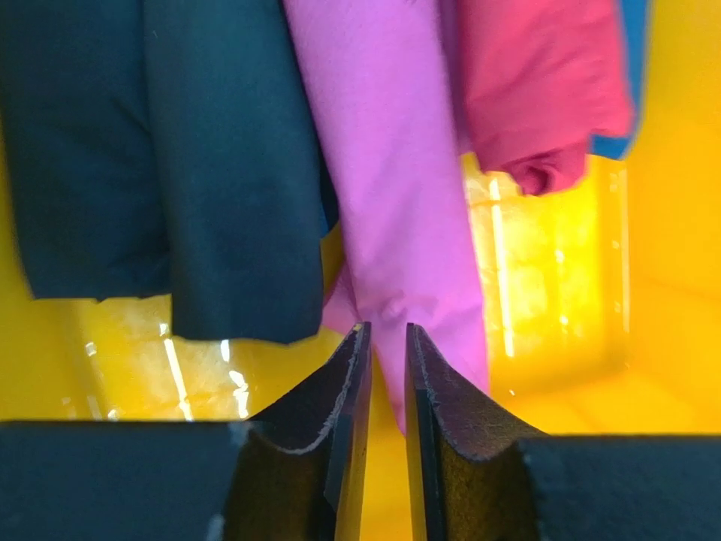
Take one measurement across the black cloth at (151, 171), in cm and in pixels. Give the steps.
Actual span ≈ 9.1 cm
Edge pixels: (8, 171), (327, 171)
Span in the image = 327 − 8 = 319 px
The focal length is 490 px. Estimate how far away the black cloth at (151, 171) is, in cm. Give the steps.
Depth = focal length × actual span ÷ span in the image = 490 × 9.1 ÷ 319 = 14.0 cm
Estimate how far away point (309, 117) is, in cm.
13.8
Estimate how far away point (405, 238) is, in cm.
15.2
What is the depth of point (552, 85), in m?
0.136
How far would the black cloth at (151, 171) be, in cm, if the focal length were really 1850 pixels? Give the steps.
Depth = focal length × actual span ÷ span in the image = 1850 × 9.1 ÷ 319 = 52.8 cm
